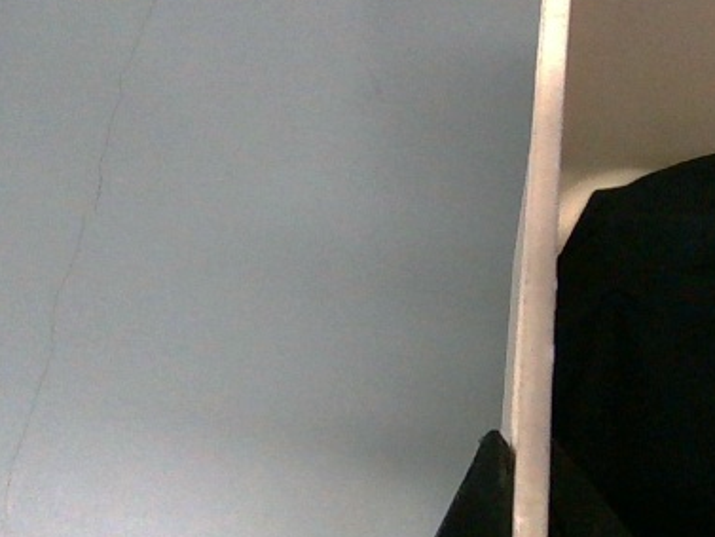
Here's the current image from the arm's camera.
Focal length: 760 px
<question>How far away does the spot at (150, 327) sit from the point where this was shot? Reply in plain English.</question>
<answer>The depth of the spot at (150, 327) is 35.1 cm.</answer>
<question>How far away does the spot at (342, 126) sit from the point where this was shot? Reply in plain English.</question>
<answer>The depth of the spot at (342, 126) is 36.9 cm.</answer>
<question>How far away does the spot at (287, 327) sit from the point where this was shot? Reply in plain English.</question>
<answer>The depth of the spot at (287, 327) is 34.1 cm.</answer>
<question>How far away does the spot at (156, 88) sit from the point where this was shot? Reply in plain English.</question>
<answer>The depth of the spot at (156, 88) is 39.2 cm.</answer>
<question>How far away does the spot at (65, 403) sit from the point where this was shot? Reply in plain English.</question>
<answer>The depth of the spot at (65, 403) is 34.5 cm.</answer>
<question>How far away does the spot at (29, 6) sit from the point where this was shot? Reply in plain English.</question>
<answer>The depth of the spot at (29, 6) is 42.2 cm.</answer>
